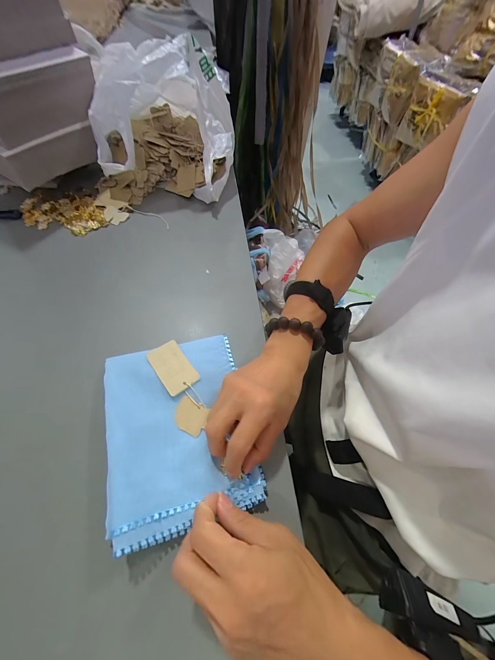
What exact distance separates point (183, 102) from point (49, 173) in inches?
12.70

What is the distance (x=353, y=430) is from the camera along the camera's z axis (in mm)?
318

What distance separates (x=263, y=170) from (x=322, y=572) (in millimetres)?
1184

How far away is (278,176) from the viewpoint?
3.607 ft

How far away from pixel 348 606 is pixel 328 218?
5.902ft

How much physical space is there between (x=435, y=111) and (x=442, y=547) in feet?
5.326

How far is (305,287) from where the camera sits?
0.334m

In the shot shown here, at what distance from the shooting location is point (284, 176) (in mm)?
1123

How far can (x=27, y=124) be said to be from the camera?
405 mm

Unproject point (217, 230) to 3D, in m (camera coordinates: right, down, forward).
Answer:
(-0.057, -0.190, 0.491)

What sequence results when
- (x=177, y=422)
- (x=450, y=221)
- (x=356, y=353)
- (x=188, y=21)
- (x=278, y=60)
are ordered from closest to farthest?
(x=450, y=221) → (x=177, y=422) → (x=356, y=353) → (x=278, y=60) → (x=188, y=21)

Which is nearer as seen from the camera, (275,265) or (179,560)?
(179,560)

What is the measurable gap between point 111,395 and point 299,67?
119.8 centimetres

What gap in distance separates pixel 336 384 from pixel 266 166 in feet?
3.164

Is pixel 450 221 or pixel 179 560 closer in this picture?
pixel 179 560

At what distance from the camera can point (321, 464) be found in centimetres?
38.7

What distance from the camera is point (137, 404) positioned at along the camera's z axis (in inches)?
11.30

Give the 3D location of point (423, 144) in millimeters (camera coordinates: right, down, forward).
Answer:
(844, -888, 1231)

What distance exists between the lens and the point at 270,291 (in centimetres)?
114.5

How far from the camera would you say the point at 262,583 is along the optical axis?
0.177 metres

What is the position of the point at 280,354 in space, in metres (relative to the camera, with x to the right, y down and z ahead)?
(0.039, 0.029, 0.305)

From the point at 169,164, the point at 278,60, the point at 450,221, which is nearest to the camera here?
the point at 450,221
